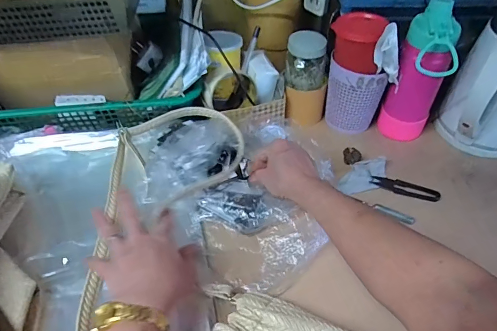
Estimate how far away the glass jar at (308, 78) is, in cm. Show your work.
Endpoints: (305, 30), (305, 126)
Real span ≈ 15.7 cm
Span in the image = 126 − 30 = 96 px
Focal length ≈ 360 px
Distance from the camera = focal length × real span ÷ span in the image = 360 × 15.7 ÷ 96 = 58.9 cm
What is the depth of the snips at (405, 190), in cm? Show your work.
Endpoints: (371, 179), (440, 198)
Real span ≈ 10.7 cm
Span in the image = √((440 − 371)² + (198 − 179)²) = 72 px
Distance from the camera = focal length × real span ÷ span in the image = 360 × 10.7 ÷ 72 = 53.5 cm
